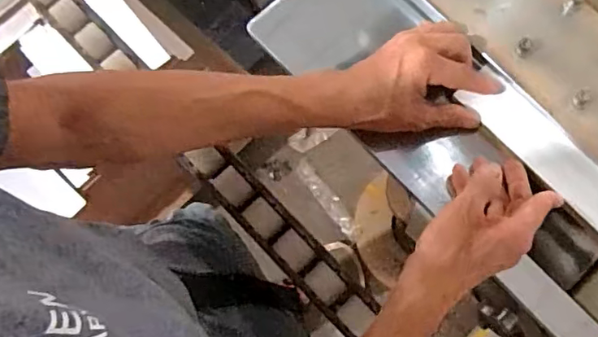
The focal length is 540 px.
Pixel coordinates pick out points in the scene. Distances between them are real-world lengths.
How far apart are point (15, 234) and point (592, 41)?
0.48 m

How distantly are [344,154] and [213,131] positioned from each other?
1004 millimetres

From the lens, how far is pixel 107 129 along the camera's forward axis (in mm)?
438

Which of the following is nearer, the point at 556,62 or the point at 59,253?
the point at 59,253

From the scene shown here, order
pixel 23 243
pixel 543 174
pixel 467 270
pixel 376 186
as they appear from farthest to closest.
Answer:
pixel 376 186 > pixel 543 174 > pixel 467 270 > pixel 23 243

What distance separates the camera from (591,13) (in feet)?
1.61

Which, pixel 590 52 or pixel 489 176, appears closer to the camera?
pixel 489 176

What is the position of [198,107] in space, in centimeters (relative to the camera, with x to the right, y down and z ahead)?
(-7.8, -4.8, 45.1)

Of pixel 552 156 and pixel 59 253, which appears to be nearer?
pixel 59 253

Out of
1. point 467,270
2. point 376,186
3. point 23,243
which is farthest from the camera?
point 376,186

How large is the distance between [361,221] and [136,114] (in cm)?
98.8

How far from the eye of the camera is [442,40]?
0.46 meters

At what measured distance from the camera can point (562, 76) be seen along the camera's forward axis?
0.47m

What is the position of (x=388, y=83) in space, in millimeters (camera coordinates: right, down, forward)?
(75, -70, 445)

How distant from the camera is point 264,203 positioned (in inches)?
19.82

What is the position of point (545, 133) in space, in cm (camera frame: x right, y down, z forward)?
(22.0, -3.1, 45.8)

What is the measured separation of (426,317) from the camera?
383 mm

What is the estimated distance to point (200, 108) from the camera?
1.482 feet

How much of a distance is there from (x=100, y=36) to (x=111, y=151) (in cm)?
17.9

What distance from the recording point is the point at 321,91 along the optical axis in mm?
458

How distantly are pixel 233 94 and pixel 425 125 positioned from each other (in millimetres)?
164

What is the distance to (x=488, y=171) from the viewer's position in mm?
423

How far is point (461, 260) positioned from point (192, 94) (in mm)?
248
